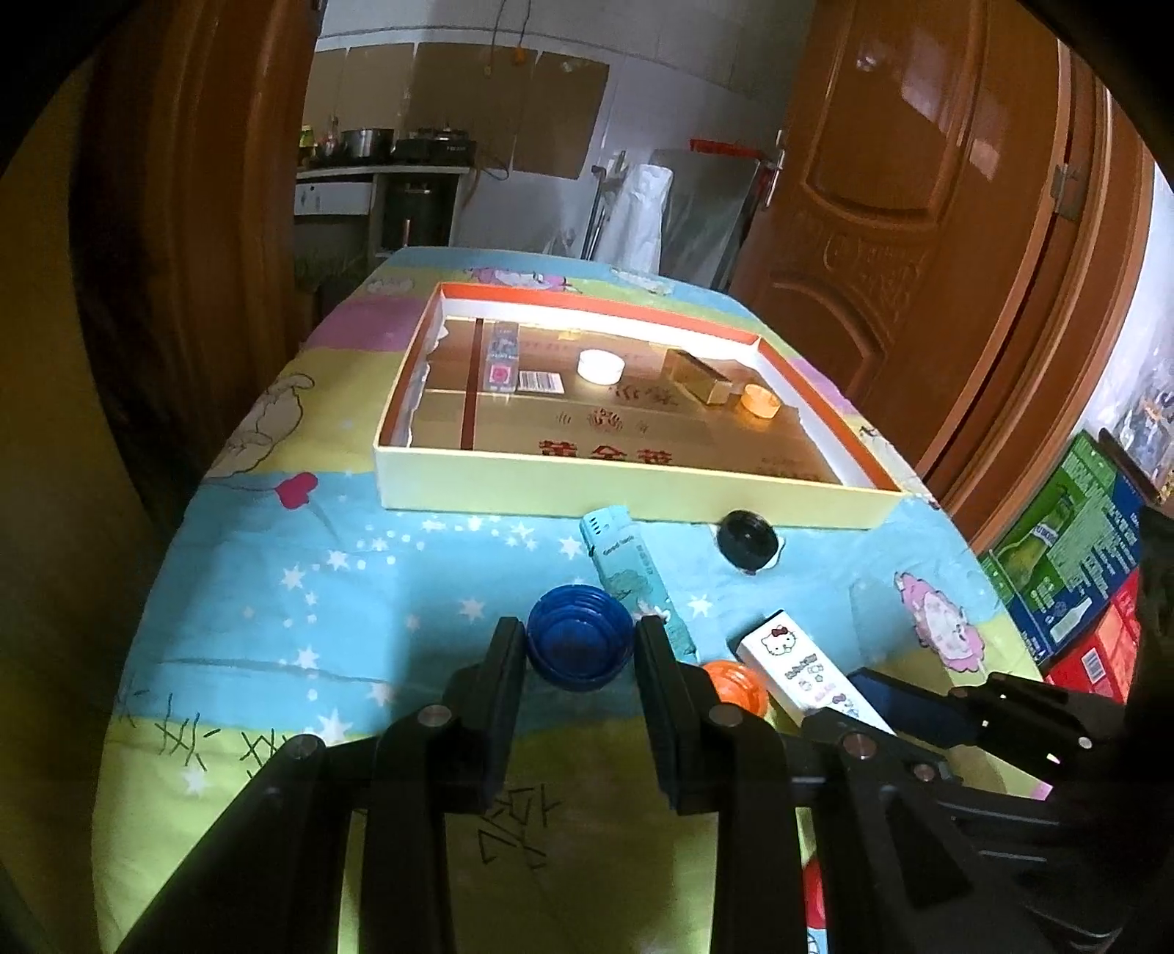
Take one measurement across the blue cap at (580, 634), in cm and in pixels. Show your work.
Real span ≈ 3.0 cm
Opposite edges: (580, 585), (580, 692)
Apparent span = 692 − 585 = 107 px
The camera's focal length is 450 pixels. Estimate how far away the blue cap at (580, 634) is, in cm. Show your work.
Distance from the camera = focal length × real span / apparent span = 450 × 3.0 / 107 = 12.6 cm
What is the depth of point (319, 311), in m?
1.500
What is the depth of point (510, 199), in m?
1.693
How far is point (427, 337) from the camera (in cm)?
26.8
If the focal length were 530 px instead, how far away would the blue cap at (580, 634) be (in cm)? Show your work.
Distance from the camera = focal length × real span / apparent span = 530 × 3.0 / 107 = 14.9 cm
